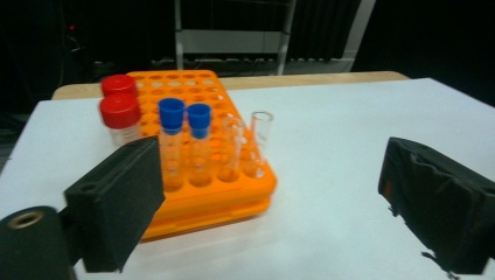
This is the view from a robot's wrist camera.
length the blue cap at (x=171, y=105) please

2.2 cm

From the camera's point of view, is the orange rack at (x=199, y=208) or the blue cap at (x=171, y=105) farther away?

the orange rack

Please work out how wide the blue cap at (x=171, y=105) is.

1.3 cm

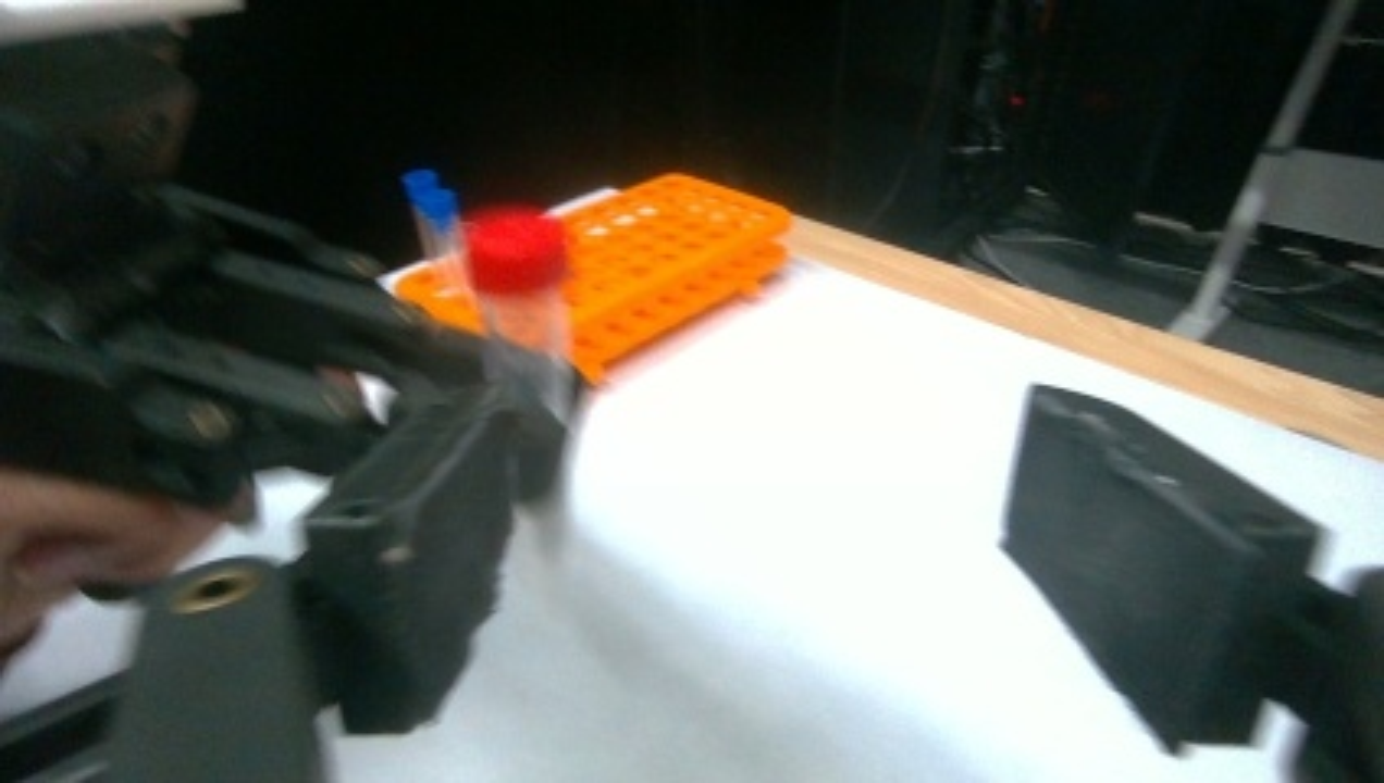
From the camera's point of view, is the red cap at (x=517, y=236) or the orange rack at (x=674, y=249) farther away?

the orange rack

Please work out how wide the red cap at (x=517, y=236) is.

1.7 cm

